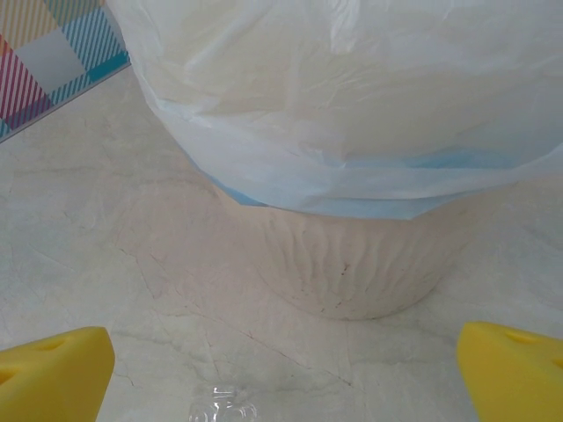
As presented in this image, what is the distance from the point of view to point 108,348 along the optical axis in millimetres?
93

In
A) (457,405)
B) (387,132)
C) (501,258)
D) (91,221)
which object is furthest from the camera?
(91,221)

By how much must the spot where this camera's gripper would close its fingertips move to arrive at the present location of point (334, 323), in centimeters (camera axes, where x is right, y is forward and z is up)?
(5.2, 22.9, -6.9)

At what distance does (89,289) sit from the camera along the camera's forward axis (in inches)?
14.73

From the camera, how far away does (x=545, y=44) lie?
0.258ft

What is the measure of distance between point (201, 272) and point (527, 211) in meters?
0.356

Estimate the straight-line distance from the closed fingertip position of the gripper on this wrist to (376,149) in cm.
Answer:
6.1

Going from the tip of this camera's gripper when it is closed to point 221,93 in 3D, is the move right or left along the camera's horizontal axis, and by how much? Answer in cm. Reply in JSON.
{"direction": "left", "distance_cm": 1.9}

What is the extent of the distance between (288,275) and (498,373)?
0.625 feet

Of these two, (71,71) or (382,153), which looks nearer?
(382,153)

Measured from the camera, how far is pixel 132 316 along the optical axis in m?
0.350

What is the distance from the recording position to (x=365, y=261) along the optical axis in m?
0.207

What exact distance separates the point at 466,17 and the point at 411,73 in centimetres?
1.5

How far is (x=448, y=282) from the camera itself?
0.332m

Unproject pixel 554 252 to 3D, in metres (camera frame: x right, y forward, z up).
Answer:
(0.273, 0.337, -0.040)

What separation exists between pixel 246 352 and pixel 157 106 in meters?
0.244

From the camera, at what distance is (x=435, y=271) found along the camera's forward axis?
0.819 feet

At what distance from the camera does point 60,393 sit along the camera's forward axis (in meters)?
0.073

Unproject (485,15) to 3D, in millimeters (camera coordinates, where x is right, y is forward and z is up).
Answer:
(45, 74, 43)

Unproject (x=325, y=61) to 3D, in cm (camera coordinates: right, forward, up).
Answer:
(1.2, 8.4, 3.7)

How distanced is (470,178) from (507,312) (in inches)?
10.47

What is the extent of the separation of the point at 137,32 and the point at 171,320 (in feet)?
0.941

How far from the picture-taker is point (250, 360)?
0.311m

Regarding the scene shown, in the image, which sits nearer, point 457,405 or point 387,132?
point 387,132

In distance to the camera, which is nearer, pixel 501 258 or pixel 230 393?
pixel 230 393

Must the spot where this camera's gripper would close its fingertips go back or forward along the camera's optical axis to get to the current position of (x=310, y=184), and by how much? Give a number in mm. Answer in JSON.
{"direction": "forward", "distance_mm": 24}

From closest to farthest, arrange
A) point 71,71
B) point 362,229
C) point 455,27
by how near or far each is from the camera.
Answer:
point 455,27 → point 362,229 → point 71,71
